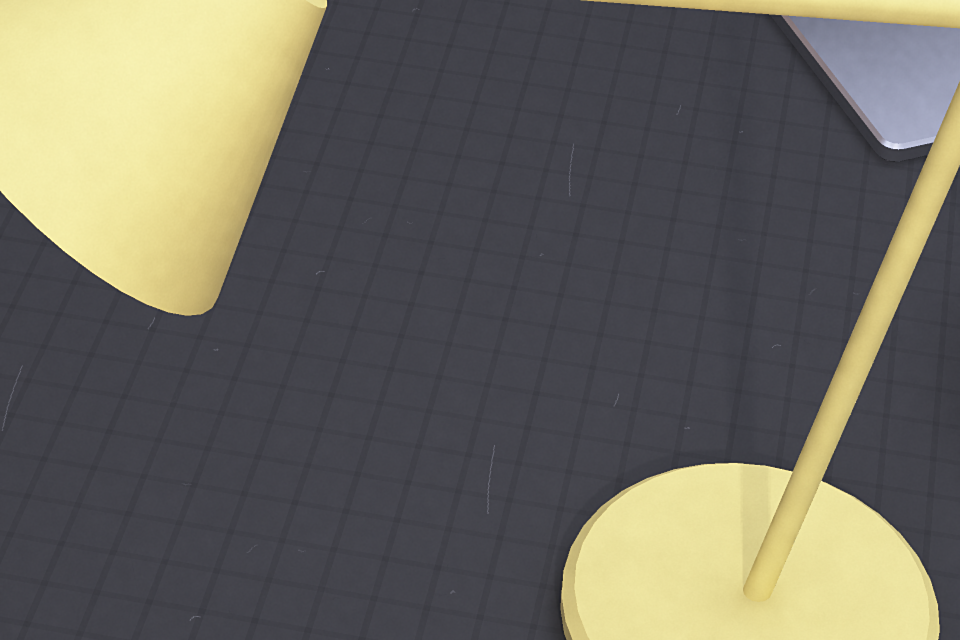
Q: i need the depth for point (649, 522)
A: About 41.0 in
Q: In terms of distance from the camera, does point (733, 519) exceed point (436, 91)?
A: No
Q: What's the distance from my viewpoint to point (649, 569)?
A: About 40.3 in
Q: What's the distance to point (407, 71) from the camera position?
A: About 51.0 in
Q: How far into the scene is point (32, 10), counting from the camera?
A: About 27.5 in
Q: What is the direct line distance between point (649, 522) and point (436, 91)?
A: About 13.1 in
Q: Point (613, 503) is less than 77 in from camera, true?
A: Yes
